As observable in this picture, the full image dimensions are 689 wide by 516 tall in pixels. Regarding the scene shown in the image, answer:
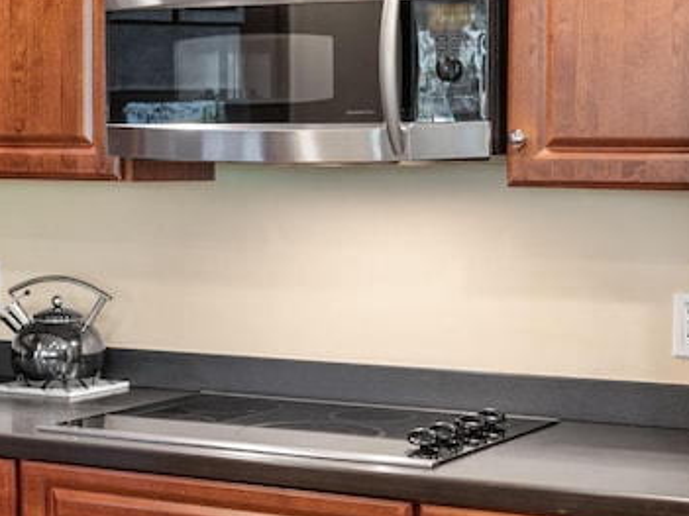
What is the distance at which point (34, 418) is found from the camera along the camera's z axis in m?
3.28

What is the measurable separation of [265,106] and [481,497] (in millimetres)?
854

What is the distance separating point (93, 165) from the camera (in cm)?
337

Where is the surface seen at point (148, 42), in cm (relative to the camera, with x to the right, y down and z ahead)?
(-36, -40, 324)

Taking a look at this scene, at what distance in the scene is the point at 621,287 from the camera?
319 cm

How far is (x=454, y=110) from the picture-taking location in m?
2.95

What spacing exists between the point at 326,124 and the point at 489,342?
554mm

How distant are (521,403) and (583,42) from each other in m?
0.75

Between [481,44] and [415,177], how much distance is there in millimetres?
517

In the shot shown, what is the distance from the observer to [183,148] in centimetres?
321

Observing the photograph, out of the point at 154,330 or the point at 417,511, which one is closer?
the point at 417,511

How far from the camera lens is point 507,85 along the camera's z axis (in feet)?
9.66

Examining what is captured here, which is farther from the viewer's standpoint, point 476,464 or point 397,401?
point 397,401

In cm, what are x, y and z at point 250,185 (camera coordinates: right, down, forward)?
(-19, -15, 356)

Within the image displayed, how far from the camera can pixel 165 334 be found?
3.67 metres

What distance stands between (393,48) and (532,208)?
485 millimetres

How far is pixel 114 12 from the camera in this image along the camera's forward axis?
3.28 metres

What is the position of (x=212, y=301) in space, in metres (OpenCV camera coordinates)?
(-0.27, 0.09, 3.62)

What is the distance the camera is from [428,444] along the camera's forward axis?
2861 mm

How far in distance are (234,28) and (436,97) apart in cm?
43
